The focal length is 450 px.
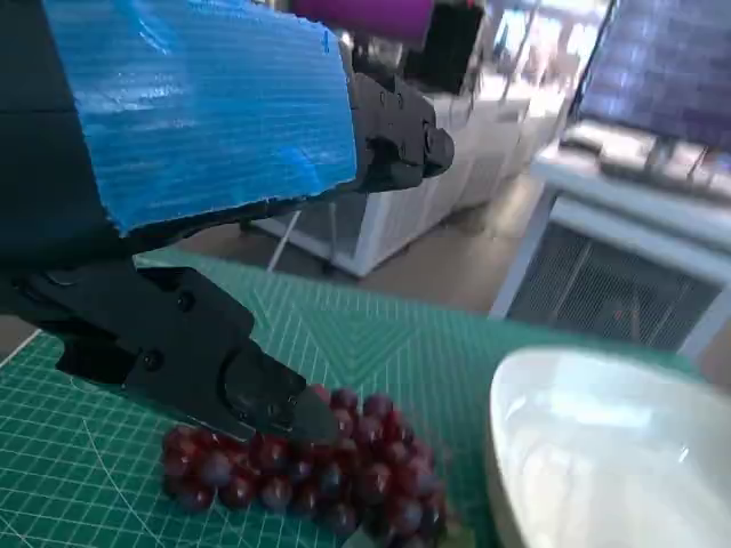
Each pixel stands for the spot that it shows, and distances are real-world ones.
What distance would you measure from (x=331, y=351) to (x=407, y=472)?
157 millimetres

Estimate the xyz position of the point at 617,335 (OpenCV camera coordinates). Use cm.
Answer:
(77.7, 17.9, 136.4)

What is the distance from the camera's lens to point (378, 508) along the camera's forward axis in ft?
0.725

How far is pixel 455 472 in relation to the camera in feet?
0.943

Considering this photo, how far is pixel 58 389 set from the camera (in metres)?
0.270

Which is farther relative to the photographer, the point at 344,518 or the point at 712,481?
the point at 712,481

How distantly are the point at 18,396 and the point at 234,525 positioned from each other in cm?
15.2

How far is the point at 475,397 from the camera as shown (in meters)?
0.356

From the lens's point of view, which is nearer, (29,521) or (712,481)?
(29,521)

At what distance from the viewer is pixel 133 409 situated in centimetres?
27.0

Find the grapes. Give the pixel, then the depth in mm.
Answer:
[332, 470], 231 mm

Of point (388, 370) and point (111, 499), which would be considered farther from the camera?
point (388, 370)

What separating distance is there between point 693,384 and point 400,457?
269 millimetres

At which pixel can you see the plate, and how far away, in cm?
(605, 446), 33.7 cm

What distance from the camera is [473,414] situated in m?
0.338

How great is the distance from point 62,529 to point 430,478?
175mm

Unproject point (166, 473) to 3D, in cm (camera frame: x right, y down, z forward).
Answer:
(-9.8, 9.7, 22.0)

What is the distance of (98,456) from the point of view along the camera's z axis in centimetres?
24.1

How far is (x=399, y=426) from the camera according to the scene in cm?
24.7
